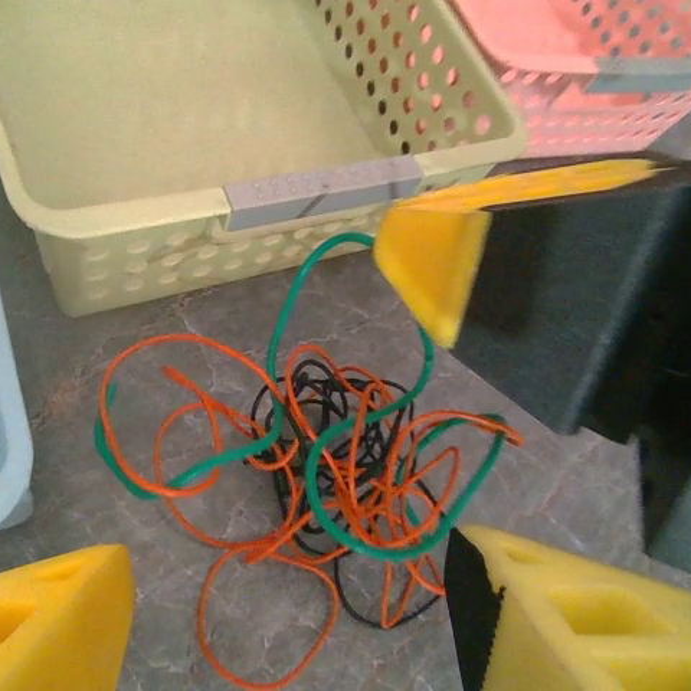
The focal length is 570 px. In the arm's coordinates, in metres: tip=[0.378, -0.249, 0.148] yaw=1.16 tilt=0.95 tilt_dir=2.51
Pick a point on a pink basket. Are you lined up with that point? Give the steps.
Pink basket: pixel (602, 75)
Spot straight below the gripper: (186, 597)
Gap right in the image ≈ 0.176 m
Gap up in the image ≈ 0.235 m
Image right, in the arm's axes = (cos(yaw), sin(yaw)) = (cos(1.16), sin(1.16)) = (0.399, 0.917)
Image up, in the arm's axes = (-sin(yaw), cos(yaw)) = (-0.917, 0.399)
Move = gap right × image right + gap up × image up = 0.176 × (0.399, 0.917) + 0.235 × (-0.917, 0.399) = (-0.145, 0.255) m
Target = tip + move = (0.378, -0.249) + (-0.145, 0.255) = (0.233, 0.006) m
Distance to move = √((-0.145)² + 0.255²) = 0.293 m
Lined up (within 0.02 m)? 0.293 ≥ 0.02, so no
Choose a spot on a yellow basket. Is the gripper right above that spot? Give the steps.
Yellow basket: pixel (183, 144)
Spot straight below the gripper: (186, 597)
Gap right in the image ≈ -0.019 m
Gap up in the image ≈ 0.214 m
Image right, in the arm's axes = (cos(yaw), sin(yaw)) = (cos(1.16), sin(1.16)) = (0.399, 0.917)
Image up, in the arm's axes = (-sin(yaw), cos(yaw)) = (-0.917, 0.399)
Move = gap right × image right + gap up × image up = -0.019 × (0.399, 0.917) + 0.214 × (-0.917, 0.399) = (-0.204, 0.068) m
Target = tip + move = (0.378, -0.249) + (-0.204, 0.068) = (0.174, -0.181) m
Distance to move = √((-0.204)² + 0.068²) = 0.215 m
Lined up (within 0.02 m)? 0.215 ≥ 0.02, so no
